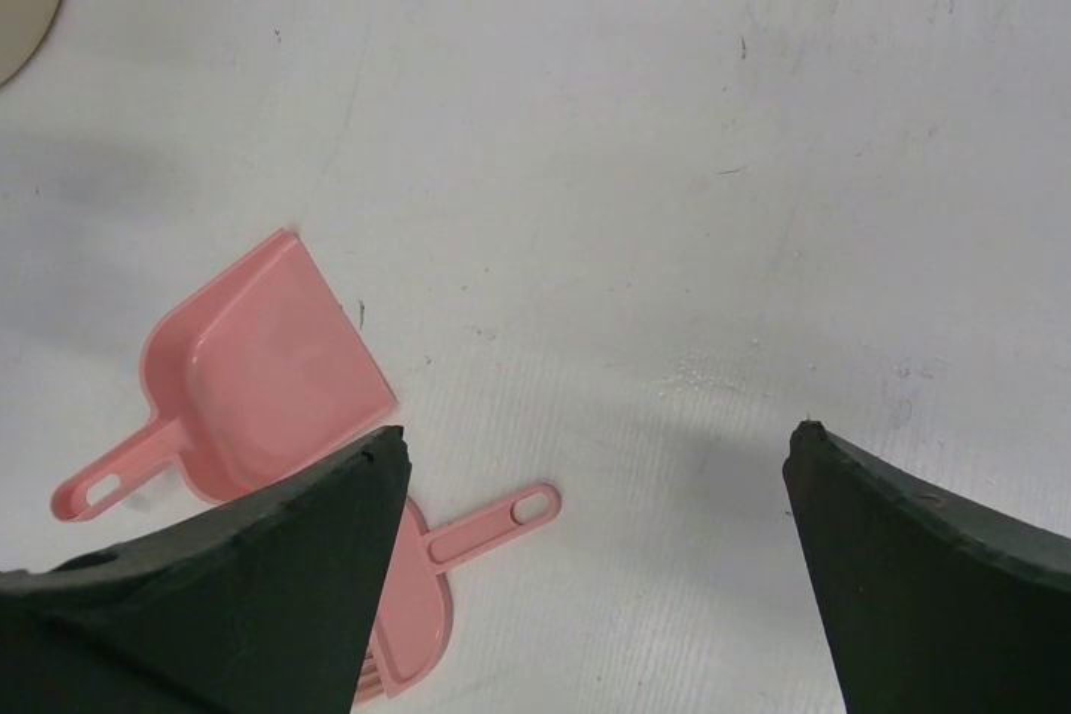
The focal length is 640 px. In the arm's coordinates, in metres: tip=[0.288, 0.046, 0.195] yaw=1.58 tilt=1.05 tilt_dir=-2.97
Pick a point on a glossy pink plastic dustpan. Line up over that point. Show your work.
Glossy pink plastic dustpan: at (267, 390)
Going straight down, the gripper lands at: (703, 441)
Gap right in the image ≈ -0.273 m
Gap up in the image ≈ 0.034 m
Image right, in the arm's axes = (cos(yaw), sin(yaw)) = (cos(1.58), sin(1.58)) = (-0.009, 1.000)
Image up, in the arm's axes = (-sin(yaw), cos(yaw)) = (-1.000, -0.009)
Move = gap right × image right + gap up × image up = -0.273 × (-0.009, 1.000) + 0.034 × (-1.000, -0.009) = (-0.032, -0.273) m
Target = tip + move = (0.288, 0.046) + (-0.032, -0.273) = (0.256, -0.227) m
Length of the move = √((-0.032)² + (-0.273)²) = 0.275 m
Lined up before moving (within 0.02 m)? 0.275 ≥ 0.02, so no
